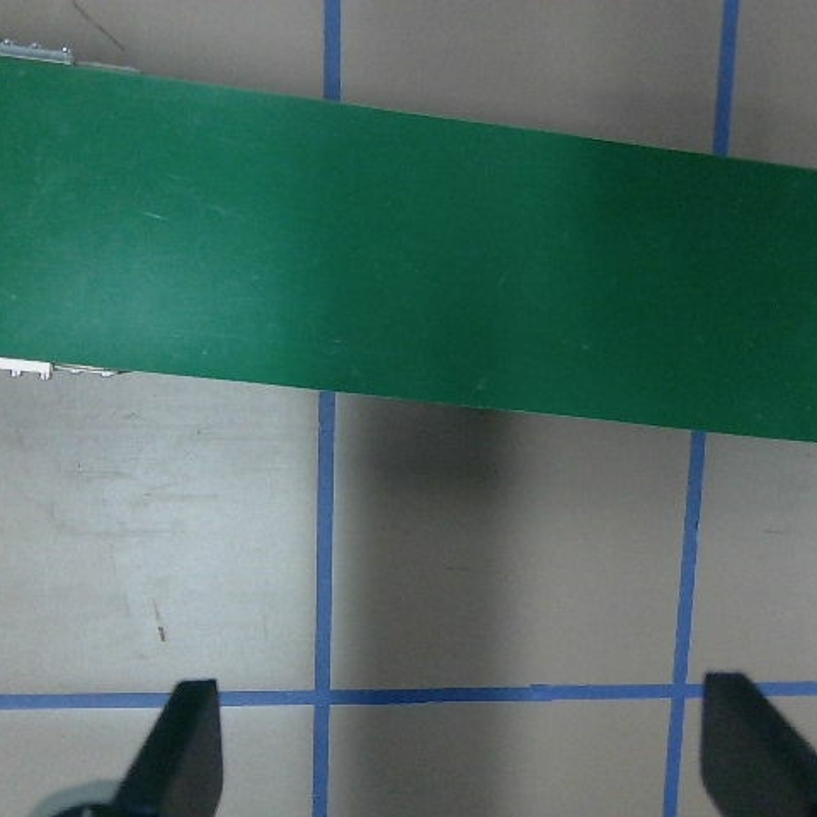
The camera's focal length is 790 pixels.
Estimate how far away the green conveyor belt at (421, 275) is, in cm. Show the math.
Actual span ≈ 14.9 cm
Opposite edges: (409, 397), (438, 118)
Span in pixels = sqrt((438 - 409)^2 + (397 - 118)^2) = 281 px
Distance from the camera = focal length * actual span / span in pixels = 790 * 14.9 / 281 = 41.9 cm
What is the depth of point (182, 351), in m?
0.41
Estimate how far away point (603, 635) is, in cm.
52.6
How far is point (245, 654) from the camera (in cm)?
50.9
